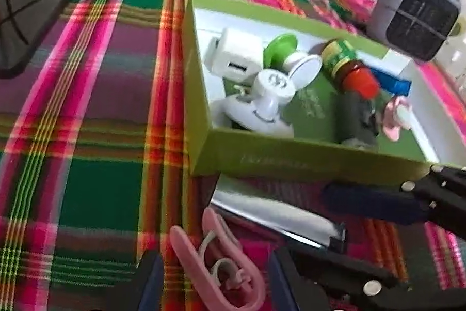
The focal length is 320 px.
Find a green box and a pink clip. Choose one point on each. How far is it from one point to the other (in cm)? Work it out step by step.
Green box: pixel (232, 152), depth ≈ 14.6 cm
Pink clip: pixel (246, 280), depth ≈ 12.9 cm
Gap in the image plane ≈ 5.5 cm
Depth gap = 14.6 - 12.9 = 1.7 cm
Total distance = √(gap in the image plane² + depth gap²) = √(5.5² + 1.7²) = 5.8 cm
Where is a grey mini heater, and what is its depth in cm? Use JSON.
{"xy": [415, 12], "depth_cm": 29.2}
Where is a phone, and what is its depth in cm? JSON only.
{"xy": [2, 35], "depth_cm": 17.3}
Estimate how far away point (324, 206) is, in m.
0.174
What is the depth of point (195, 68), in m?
0.166
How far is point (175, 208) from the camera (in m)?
0.148
